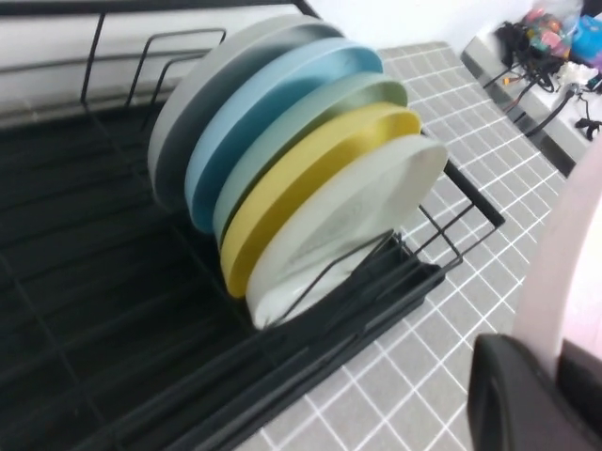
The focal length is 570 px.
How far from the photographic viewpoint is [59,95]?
489 mm

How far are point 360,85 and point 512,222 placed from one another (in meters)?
0.434

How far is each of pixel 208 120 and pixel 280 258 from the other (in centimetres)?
10.8

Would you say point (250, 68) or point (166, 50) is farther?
point (166, 50)

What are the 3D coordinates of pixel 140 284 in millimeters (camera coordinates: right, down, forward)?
(-113, 37, 411)

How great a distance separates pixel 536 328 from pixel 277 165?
24.6 centimetres

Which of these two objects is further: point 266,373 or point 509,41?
point 509,41

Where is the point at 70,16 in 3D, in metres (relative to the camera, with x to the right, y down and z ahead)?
(-0.173, -0.165, 0.436)

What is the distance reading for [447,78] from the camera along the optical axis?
34.99 inches

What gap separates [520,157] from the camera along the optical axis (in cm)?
83.5

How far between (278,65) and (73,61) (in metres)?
0.210

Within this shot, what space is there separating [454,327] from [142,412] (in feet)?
1.050

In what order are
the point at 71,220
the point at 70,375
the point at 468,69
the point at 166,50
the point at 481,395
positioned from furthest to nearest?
1. the point at 468,69
2. the point at 166,50
3. the point at 71,220
4. the point at 70,375
5. the point at 481,395

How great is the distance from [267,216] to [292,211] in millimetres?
15

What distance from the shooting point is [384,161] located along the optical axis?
0.331 m

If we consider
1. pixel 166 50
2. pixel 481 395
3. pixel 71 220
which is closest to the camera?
pixel 481 395

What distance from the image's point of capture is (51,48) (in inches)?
17.68

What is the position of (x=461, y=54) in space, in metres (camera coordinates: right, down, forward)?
(0.302, -0.332, 1.059)

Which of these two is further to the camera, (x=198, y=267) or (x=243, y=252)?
(x=198, y=267)

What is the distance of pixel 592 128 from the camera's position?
102.5 centimetres

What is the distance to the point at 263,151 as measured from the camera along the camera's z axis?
1.144 feet

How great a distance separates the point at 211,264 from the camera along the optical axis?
0.442m

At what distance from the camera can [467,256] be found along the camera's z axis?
634 millimetres
